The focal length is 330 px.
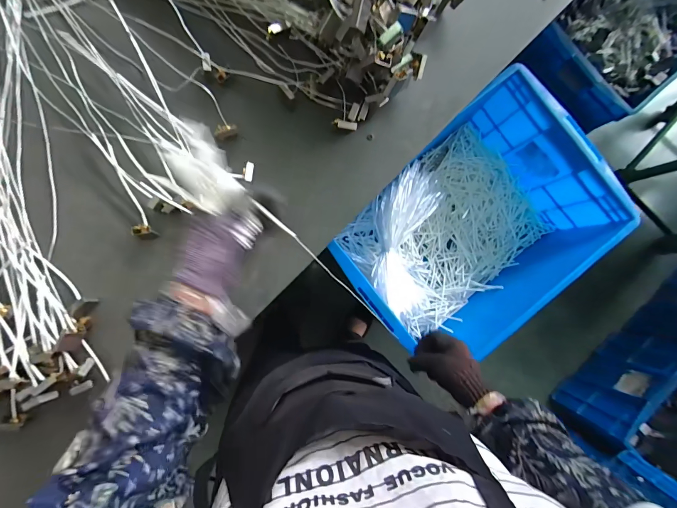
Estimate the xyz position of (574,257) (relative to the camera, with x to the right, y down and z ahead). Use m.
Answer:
(0.475, 0.007, 0.664)

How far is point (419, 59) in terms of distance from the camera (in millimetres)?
492

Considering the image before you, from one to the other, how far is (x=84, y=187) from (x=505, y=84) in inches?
31.45

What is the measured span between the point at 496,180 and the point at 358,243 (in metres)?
0.367

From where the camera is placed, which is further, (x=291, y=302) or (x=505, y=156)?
(x=291, y=302)

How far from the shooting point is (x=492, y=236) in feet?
2.720

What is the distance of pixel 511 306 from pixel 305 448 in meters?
0.571

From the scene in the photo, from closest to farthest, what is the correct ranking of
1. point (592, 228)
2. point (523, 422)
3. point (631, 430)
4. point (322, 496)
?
point (322, 496) < point (523, 422) < point (592, 228) < point (631, 430)

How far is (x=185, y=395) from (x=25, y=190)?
41.2 centimetres

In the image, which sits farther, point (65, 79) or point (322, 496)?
point (65, 79)

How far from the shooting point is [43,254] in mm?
480

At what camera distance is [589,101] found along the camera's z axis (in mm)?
1085

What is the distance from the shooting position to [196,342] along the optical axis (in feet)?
1.054

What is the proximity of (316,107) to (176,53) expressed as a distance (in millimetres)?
225

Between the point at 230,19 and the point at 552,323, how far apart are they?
1.331 metres

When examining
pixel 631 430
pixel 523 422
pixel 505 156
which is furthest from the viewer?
pixel 631 430

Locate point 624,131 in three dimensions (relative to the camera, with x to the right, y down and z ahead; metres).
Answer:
(1.215, -0.521, 1.408)

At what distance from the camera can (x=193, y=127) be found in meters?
0.500

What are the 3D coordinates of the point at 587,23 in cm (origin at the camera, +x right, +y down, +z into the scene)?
(78.7, -72.6, 104.5)

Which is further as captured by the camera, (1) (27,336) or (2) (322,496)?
(1) (27,336)

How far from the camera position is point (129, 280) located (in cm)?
51.9

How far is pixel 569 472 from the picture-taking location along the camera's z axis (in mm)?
359

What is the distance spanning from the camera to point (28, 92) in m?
0.496
